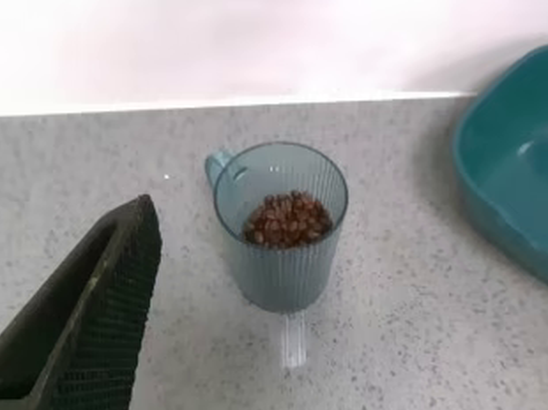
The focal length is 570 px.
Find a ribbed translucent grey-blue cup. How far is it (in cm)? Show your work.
Location: (278, 167)
Opposite edges: (267, 143), (306, 306)
Size in pixels = √((306 - 267)² + (306 - 143)²) = 168 px
Actual size ≈ 12.3 cm
Depth = focal length × actual size / size in pixels = 570 × 12.3 / 168 = 41.7 cm
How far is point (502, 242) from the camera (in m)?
0.44
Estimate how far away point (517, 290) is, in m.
0.45
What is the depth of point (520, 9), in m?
0.49
